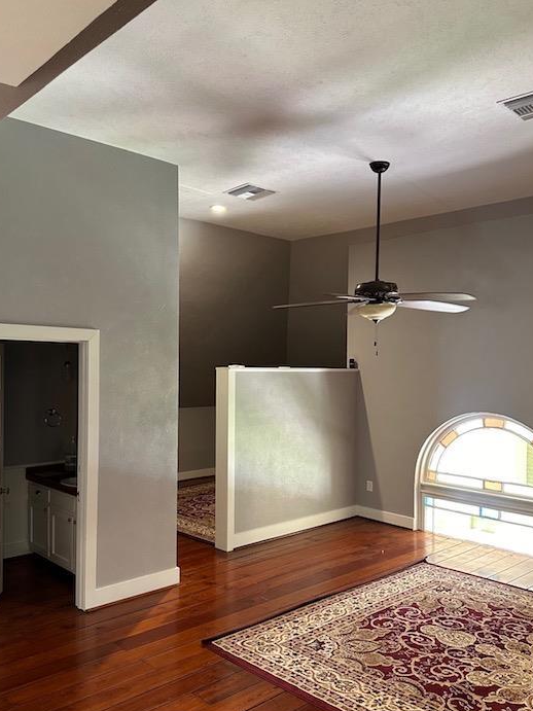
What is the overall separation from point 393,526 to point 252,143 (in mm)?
4344

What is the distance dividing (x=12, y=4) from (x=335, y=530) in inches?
239

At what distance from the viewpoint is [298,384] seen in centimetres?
651

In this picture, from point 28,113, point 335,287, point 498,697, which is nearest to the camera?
point 498,697

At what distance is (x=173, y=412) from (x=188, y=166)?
1.93 m

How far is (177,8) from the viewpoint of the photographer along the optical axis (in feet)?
9.02

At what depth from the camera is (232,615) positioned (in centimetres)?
426

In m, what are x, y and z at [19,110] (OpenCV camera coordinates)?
(-1.48, -1.46, 3.76)

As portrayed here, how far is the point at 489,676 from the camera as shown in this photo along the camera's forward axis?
3.49 m

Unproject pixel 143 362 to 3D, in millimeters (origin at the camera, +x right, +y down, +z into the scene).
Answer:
(-918, 55, 4620)

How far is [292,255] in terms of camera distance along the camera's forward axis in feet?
27.1

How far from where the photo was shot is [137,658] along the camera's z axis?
11.9ft

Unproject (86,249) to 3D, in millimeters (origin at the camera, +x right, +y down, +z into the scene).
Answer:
(-1237, -728, 4297)

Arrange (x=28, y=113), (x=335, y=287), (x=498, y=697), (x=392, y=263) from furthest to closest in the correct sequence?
(x=335, y=287) > (x=392, y=263) > (x=28, y=113) > (x=498, y=697)

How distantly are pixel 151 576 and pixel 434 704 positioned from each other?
7.52 feet

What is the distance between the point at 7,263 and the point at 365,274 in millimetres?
4148

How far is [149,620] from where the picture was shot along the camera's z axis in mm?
4135

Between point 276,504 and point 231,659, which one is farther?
point 276,504

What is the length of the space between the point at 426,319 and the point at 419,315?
0.10 m

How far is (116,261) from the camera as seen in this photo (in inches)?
176

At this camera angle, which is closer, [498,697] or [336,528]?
[498,697]

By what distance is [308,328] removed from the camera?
882cm

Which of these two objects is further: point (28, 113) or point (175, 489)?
point (175, 489)
